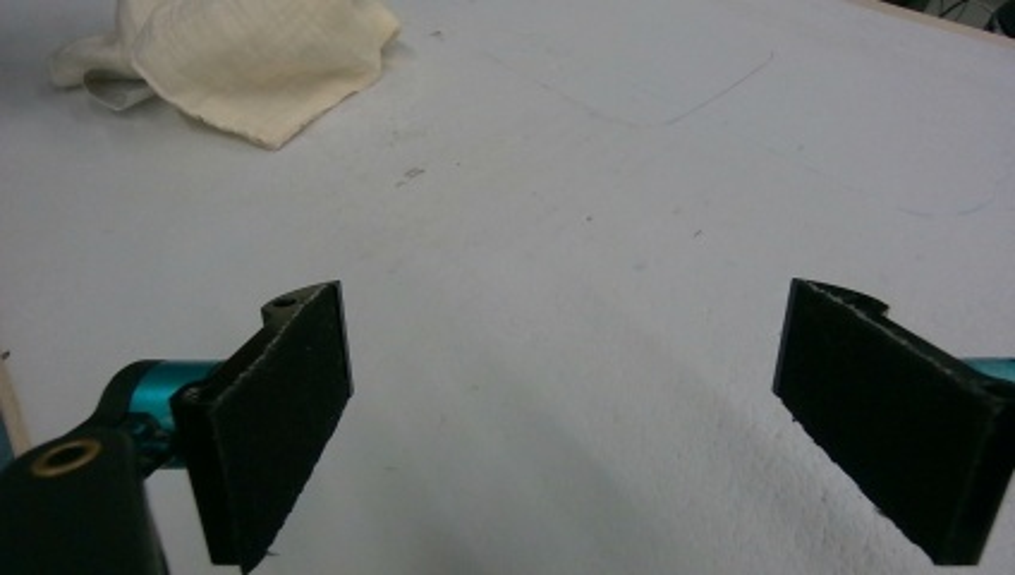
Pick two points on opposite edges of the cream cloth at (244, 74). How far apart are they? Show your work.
True size ≈ 18.7 cm
Endpoints: (51, 74), (379, 74)
Size in pixels = 379 − 51 = 328 px
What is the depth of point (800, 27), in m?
0.335
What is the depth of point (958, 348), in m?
0.172
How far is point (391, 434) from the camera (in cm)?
15.6
